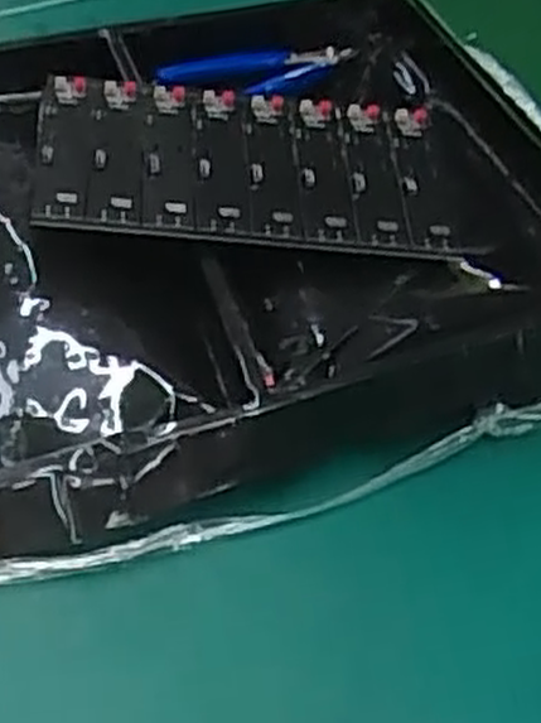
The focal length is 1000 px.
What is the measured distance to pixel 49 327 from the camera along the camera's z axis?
1.439 feet

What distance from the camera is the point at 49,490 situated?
0.39m

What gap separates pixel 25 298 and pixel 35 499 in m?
0.10

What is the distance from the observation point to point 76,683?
37.1 centimetres

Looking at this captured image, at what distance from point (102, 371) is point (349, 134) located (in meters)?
0.18

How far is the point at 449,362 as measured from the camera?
16.87 inches

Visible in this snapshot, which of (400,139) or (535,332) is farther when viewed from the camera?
(400,139)

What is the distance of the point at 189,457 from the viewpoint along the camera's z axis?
398mm

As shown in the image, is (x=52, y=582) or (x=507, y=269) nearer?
(x=52, y=582)

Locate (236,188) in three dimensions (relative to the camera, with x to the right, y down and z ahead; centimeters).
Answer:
(-1.6, -8.2, 46.8)

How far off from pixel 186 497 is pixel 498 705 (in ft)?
0.45

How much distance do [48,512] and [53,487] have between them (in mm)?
11

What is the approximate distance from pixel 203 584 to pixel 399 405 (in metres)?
0.11

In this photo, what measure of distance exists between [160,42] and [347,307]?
204mm

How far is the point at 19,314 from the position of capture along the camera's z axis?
43.9 centimetres

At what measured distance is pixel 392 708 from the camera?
0.39 metres

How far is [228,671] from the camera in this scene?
0.39 meters

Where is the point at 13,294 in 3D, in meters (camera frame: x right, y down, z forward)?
(-0.117, -0.030, 0.443)

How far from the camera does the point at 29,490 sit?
386 millimetres

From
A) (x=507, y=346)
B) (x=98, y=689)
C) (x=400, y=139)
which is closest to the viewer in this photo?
(x=98, y=689)

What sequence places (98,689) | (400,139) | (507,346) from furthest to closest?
(400,139) > (507,346) > (98,689)

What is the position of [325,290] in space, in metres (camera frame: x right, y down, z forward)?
(0.025, -0.033, 0.460)
